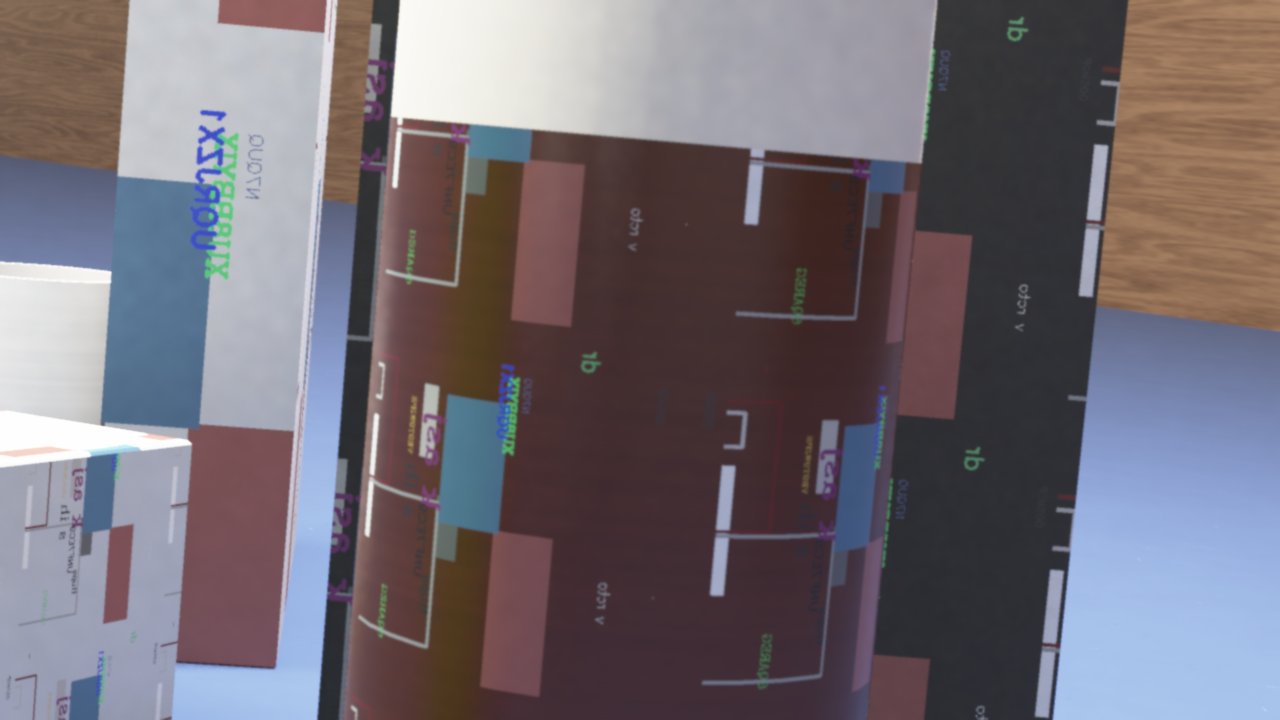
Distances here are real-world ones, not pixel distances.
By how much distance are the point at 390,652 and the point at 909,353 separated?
0.170 metres

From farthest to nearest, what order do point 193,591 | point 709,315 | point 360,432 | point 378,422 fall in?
point 193,591 > point 360,432 > point 378,422 > point 709,315

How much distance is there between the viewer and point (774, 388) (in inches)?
15.10

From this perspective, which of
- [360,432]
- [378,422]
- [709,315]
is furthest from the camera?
[360,432]

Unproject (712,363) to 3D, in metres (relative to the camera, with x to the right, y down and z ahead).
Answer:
(0.011, 0.001, 0.379)

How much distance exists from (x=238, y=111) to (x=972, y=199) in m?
0.236

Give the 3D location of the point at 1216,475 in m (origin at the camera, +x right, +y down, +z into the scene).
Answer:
(0.311, 0.062, 1.360)

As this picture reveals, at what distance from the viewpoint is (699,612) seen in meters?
0.383

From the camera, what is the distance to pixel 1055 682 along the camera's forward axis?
0.539 meters

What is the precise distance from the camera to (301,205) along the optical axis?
0.684 metres

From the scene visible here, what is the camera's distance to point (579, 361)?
379 millimetres

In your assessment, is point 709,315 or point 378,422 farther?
point 378,422

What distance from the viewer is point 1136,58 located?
295.3 cm

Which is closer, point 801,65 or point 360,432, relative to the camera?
point 801,65

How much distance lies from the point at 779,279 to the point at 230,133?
329 mm

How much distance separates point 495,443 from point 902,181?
0.254 ft

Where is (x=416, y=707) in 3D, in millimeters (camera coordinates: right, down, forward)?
(-35, 54, 394)

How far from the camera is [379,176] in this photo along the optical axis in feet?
1.713

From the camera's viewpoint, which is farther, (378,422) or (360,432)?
(360,432)

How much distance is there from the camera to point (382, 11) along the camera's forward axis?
519 mm

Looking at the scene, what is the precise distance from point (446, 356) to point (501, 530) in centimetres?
2.8

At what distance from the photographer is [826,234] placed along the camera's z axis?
0.385 meters

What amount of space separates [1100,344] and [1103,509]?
45.89 inches
